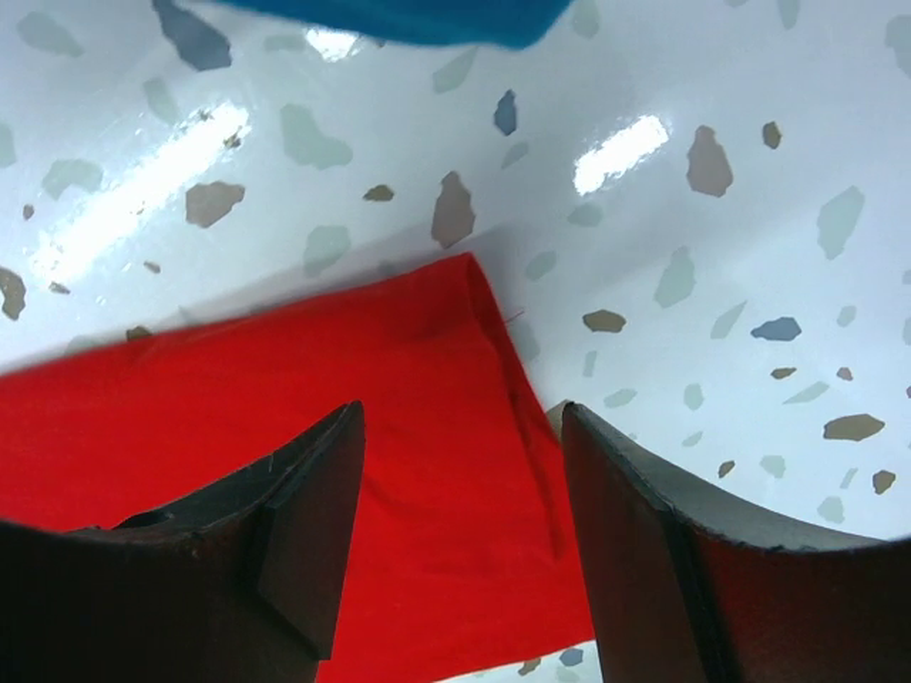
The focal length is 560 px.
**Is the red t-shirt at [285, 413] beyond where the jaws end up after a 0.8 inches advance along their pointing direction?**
yep

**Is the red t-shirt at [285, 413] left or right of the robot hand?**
left

